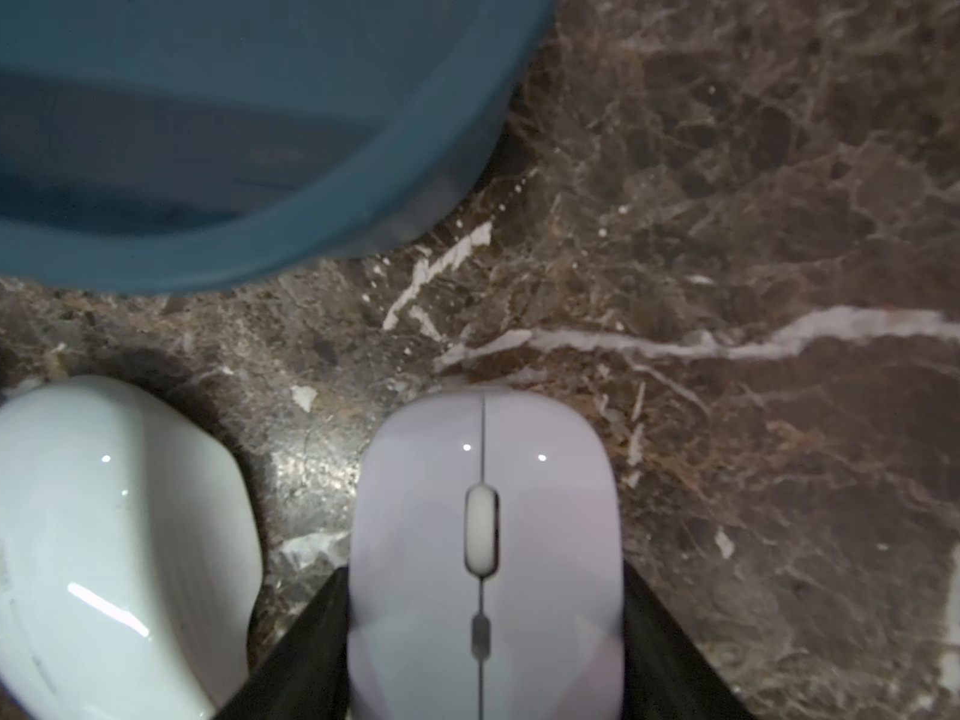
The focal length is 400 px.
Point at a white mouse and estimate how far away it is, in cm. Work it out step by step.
Pixel: (486, 571)
Edges: (351, 555), (621, 555)
Apparent size = 621 - 351 = 270 px
Real size ≈ 5.2 cm
Depth = focal length · real size / apparent size = 400 · 5.2 / 270 = 7.7 cm
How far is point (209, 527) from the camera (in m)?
0.106
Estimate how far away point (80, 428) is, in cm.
9.7
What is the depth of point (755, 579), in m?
0.110
